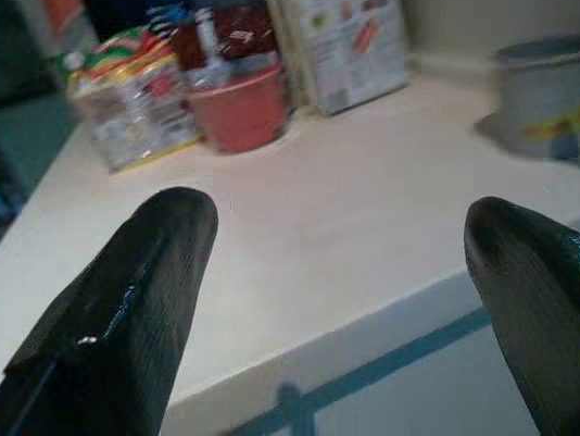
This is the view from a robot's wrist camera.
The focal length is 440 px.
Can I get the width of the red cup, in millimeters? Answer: ~104 mm
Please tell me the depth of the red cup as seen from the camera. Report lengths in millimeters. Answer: ~502 mm
